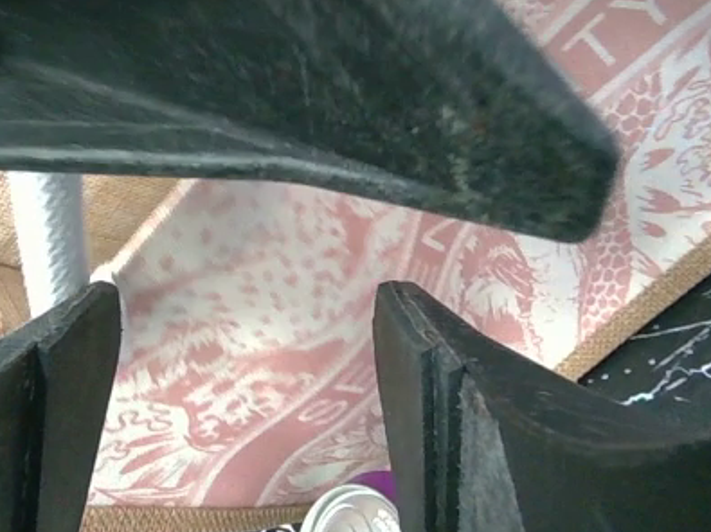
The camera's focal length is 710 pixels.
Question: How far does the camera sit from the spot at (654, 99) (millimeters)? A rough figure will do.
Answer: 236

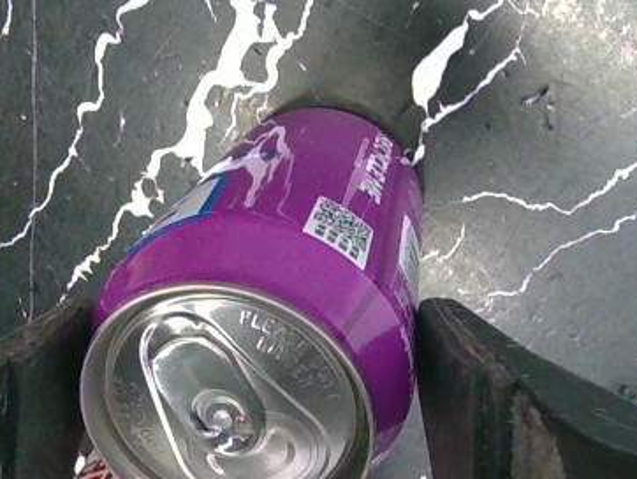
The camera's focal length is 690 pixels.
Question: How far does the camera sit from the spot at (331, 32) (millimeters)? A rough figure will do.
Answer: 206

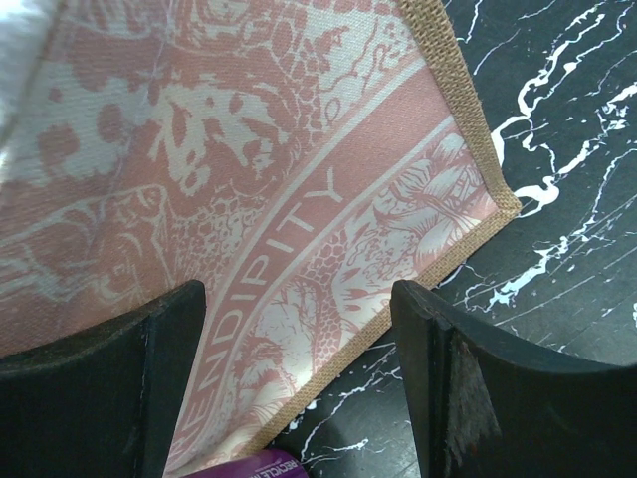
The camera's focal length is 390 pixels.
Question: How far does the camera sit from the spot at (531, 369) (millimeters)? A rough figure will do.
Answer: 61

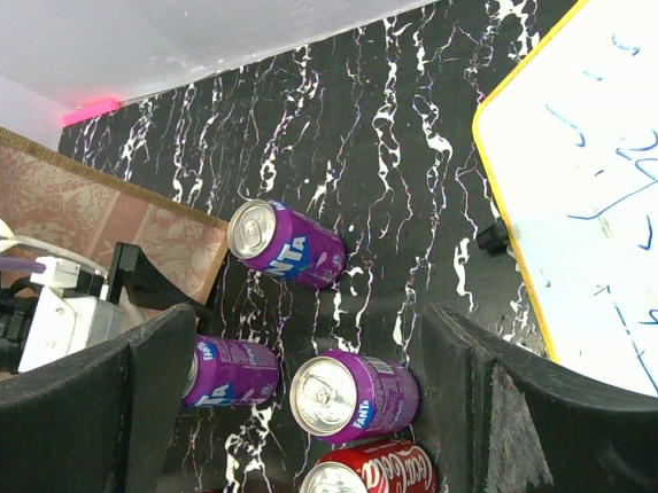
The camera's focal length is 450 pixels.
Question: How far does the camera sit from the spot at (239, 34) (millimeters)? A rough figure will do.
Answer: 612

